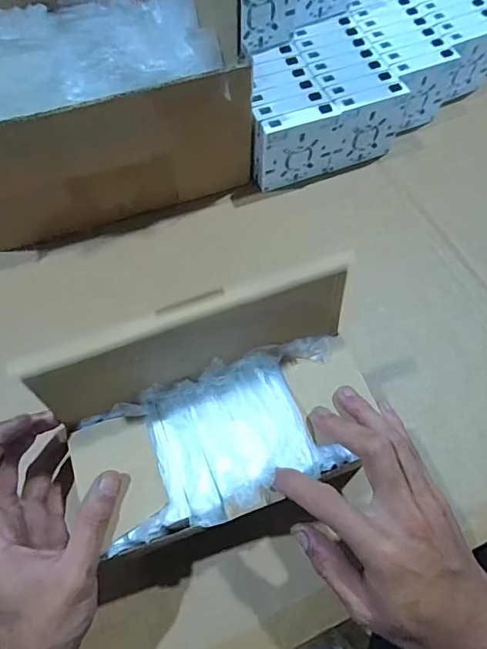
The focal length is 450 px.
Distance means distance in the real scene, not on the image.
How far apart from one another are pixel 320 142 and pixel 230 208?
0.404 feet

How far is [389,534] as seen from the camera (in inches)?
10.19

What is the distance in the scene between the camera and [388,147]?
1.791ft

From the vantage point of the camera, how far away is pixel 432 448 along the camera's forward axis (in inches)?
15.75

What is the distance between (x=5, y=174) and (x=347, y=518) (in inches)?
16.82

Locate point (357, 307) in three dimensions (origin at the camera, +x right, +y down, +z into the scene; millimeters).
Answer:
(116, -18, 457)

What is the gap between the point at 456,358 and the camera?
0.446 meters

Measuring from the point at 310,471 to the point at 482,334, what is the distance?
267mm

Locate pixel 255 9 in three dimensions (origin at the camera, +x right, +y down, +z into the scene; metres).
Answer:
(0.013, -0.333, 0.473)

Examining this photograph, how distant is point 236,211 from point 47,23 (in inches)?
12.36

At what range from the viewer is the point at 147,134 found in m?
0.428

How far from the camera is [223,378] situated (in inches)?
12.74

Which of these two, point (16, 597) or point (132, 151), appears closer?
point (16, 597)

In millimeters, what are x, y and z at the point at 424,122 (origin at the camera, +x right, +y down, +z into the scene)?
(231, -258, 571)

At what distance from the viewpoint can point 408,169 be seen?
546mm

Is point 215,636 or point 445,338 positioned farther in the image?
point 445,338

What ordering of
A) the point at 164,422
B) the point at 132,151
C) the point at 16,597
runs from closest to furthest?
the point at 16,597 < the point at 164,422 < the point at 132,151

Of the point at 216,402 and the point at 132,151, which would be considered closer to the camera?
the point at 216,402

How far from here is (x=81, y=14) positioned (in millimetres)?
526

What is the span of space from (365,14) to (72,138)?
0.388 meters

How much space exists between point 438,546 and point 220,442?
0.485 ft

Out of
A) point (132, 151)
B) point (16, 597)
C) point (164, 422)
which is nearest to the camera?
point (16, 597)

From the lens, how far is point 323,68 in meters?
0.502
